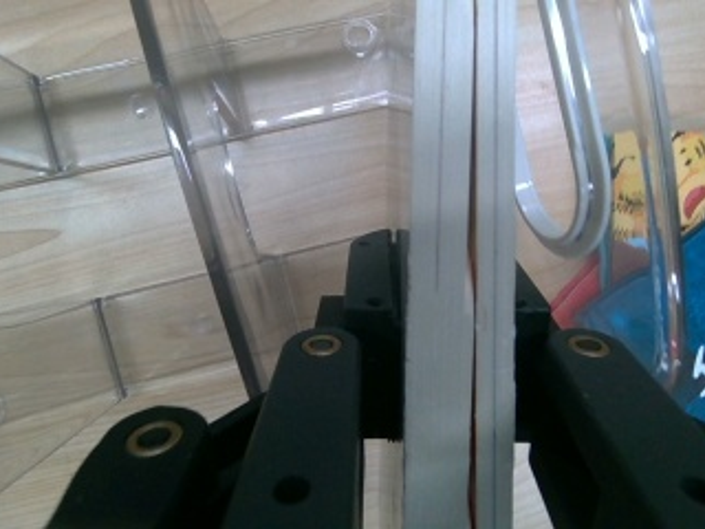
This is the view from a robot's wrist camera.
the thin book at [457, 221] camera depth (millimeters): 69
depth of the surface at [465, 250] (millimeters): 69
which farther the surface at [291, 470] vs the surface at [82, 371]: surface at [82, 371]
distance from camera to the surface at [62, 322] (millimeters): 219
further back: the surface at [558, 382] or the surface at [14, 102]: surface at [14, 102]
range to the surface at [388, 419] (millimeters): 83
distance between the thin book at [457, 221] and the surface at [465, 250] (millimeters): 4
